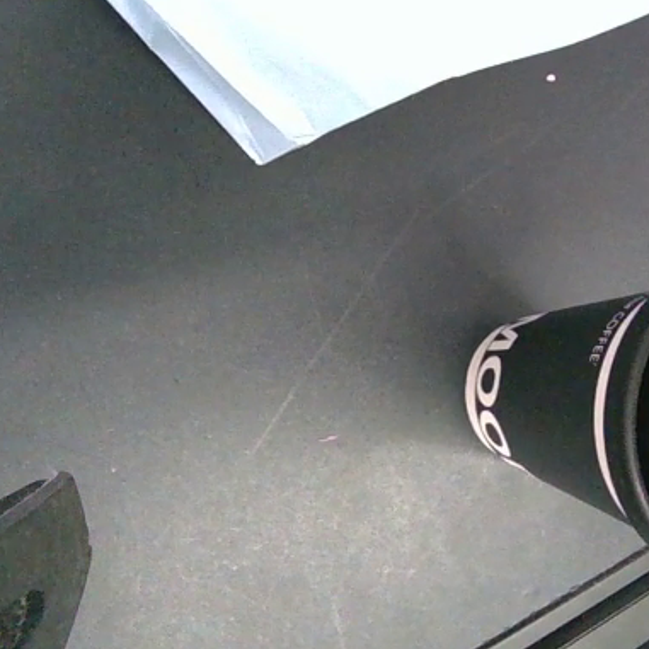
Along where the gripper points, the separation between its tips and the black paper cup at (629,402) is 7.7 cm.
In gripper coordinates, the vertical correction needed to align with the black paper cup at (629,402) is 3.4 cm down.
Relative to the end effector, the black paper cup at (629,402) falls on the right.
